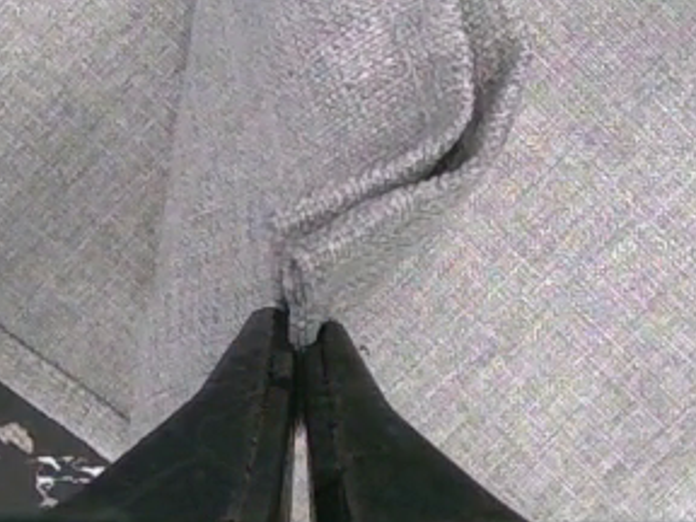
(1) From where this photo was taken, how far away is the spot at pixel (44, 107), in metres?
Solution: 0.208 m
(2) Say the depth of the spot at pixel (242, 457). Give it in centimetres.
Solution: 9.3 cm
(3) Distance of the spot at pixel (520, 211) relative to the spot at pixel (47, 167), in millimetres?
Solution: 101 mm
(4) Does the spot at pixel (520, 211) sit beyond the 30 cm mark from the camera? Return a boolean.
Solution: false
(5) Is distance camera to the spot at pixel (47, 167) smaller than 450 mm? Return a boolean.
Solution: true
